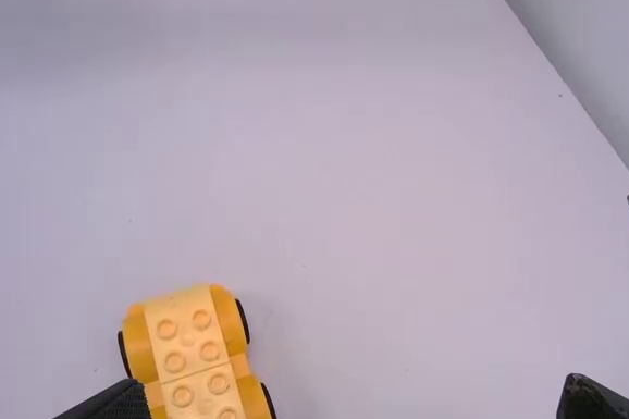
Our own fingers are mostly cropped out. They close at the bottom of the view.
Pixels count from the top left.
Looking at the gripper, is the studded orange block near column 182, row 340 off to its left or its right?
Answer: left
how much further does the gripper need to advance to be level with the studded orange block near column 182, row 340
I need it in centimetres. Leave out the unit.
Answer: 8.8
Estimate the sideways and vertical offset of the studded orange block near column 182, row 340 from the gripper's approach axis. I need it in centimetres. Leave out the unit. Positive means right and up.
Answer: [-7.9, -5.4]
